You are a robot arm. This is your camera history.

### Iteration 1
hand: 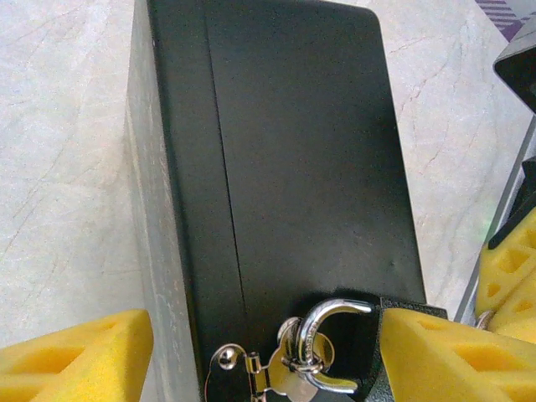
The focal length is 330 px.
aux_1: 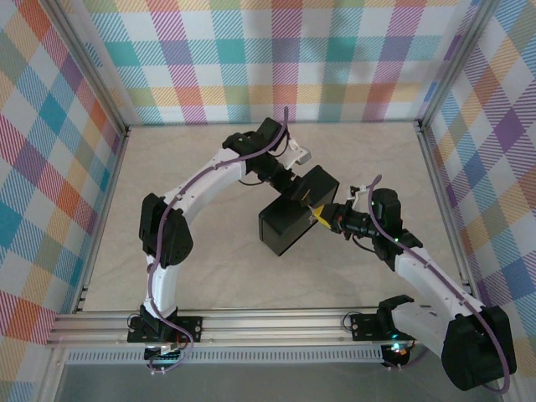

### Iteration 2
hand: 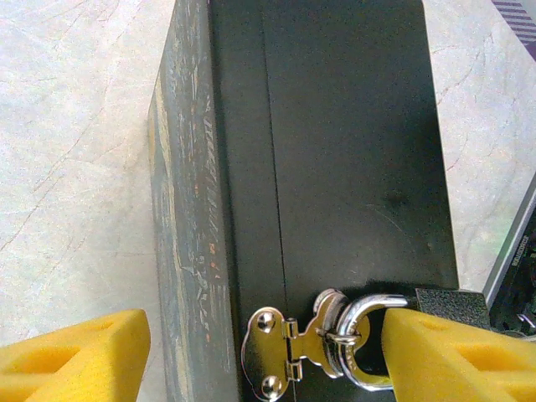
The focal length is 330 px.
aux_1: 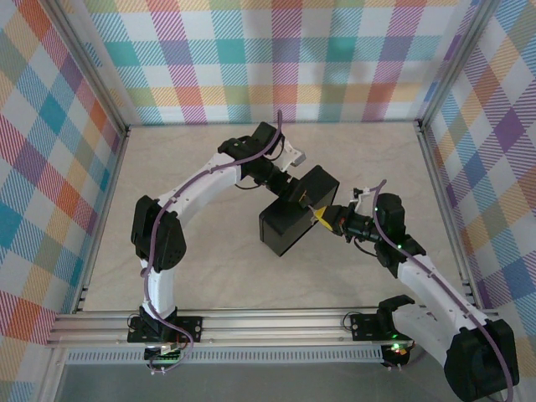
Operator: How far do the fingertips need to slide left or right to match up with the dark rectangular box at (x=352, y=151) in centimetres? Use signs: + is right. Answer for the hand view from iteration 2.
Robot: 2.7
